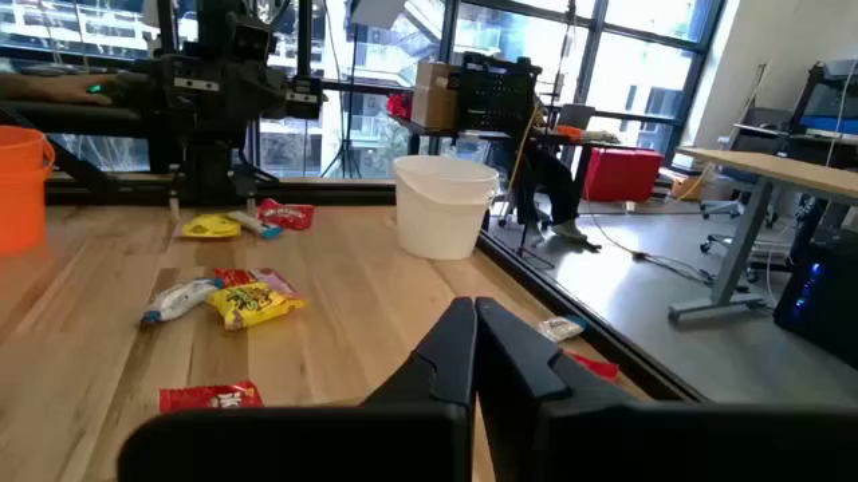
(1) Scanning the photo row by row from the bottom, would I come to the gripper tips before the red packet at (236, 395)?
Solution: No
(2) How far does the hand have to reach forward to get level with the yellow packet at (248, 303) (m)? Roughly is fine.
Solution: 0.25 metres
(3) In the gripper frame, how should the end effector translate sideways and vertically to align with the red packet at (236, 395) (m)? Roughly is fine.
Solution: Left: 0.15 metres / down: 0.15 metres
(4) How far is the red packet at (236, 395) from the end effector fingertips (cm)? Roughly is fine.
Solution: 26 centimetres
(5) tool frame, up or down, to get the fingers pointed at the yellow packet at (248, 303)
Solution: Down
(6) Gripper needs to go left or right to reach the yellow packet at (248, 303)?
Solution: Left
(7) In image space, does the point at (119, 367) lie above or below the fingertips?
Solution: Below
